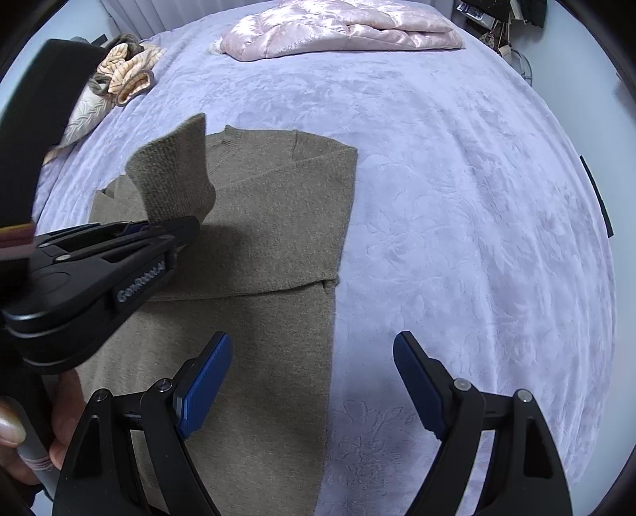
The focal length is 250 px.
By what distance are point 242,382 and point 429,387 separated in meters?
0.18

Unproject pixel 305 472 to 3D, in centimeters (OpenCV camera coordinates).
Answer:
(-0.7, 19.3, 17.8)

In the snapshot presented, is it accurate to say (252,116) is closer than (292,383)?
No

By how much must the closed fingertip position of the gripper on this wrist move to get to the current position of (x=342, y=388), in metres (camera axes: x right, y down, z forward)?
(0.026, 0.069, 0.074)

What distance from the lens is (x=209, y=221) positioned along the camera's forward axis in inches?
10.11

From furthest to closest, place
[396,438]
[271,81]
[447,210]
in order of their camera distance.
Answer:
[271,81] → [447,210] → [396,438]

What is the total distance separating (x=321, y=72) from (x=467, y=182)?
0.30 m

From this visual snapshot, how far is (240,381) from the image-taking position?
0.21m

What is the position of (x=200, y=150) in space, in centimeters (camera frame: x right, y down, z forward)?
(-7.2, -7.7, 13.2)

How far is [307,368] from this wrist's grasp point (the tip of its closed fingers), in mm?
94

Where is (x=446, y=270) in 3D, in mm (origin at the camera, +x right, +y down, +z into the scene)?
(132, -1, 219)

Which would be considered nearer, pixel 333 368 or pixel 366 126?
pixel 333 368

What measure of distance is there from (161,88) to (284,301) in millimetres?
647

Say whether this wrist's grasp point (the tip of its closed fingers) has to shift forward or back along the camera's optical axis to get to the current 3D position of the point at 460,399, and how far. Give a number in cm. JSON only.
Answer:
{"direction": "back", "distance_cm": 6.4}

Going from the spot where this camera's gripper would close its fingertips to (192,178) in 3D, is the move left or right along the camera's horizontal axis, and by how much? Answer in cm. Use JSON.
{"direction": "left", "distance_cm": 7.9}

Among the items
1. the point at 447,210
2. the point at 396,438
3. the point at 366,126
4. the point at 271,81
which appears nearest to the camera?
the point at 396,438

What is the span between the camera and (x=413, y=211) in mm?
239

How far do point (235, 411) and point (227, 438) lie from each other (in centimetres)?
3.5

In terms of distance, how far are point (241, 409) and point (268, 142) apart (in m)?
0.30

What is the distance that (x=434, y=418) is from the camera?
0.07m

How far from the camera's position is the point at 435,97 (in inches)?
11.27

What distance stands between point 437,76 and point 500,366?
48.1 cm

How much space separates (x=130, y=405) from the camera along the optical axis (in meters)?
0.06

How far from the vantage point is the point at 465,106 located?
281 mm

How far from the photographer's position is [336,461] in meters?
0.18

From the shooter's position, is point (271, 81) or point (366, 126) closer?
point (366, 126)

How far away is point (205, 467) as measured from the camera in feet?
0.60
